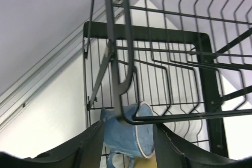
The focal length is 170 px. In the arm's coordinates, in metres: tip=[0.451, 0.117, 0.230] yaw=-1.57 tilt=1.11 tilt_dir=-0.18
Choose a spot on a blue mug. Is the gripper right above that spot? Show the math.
Blue mug: pixel (127, 137)
Going straight down, the gripper lands at: (128, 124)
Gap right in the picture ≈ 0.033 m
Gap up in the picture ≈ -0.010 m
Picture right, in the arm's axes = (cos(yaw), sin(yaw)) = (cos(-1.57), sin(-1.57)) = (0.001, -1.000)
Picture up, in the arm's axes = (-sin(yaw), cos(yaw)) = (1.000, 0.001)
Move = gap right × picture right + gap up × picture up = 0.033 × (0.001, -1.000) + (-0.010) × (1.000, 0.001) = (-0.010, -0.033) m
Goal = tip + move = (0.451, 0.117) + (-0.010, -0.033) = (0.441, 0.084) m
Distance to move = √((-0.010)² + (-0.033)²) = 0.034 m
Lined up (within 0.02 m)? 0.034 ≥ 0.02, so no
